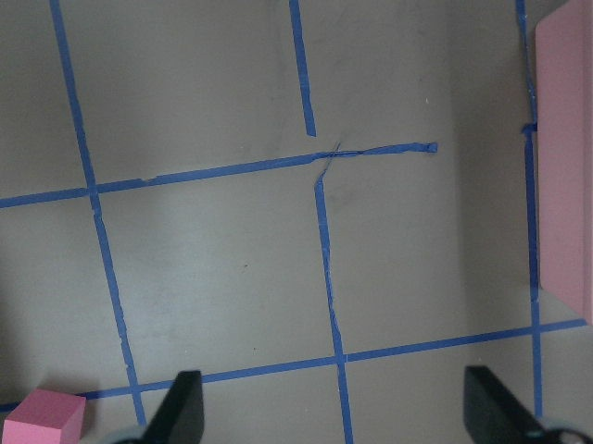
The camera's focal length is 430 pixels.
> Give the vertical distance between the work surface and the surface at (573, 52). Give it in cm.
6.9 cm
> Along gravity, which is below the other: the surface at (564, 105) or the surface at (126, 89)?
The surface at (126, 89)
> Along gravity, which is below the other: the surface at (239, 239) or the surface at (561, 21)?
The surface at (239, 239)
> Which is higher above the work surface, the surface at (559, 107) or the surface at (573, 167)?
The surface at (573, 167)
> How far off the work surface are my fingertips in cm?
33.1 cm
